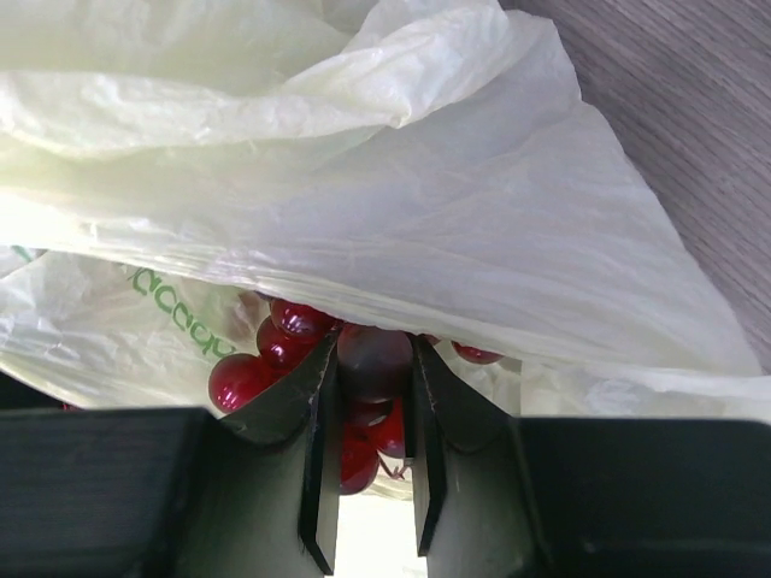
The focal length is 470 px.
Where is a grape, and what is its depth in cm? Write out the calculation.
Position in the image: (245, 381)
Edges: (211, 398), (262, 360)
Span in pixels = √((262 − 211)² + (398 − 360)²) = 64 px
Actual span ≈ 2.1 cm
Depth = focal length × actual span ÷ span in pixels = 470 × 2.1 ÷ 64 = 15.4 cm
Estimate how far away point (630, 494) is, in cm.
3.5
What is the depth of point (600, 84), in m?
0.190
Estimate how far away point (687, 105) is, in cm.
18.0
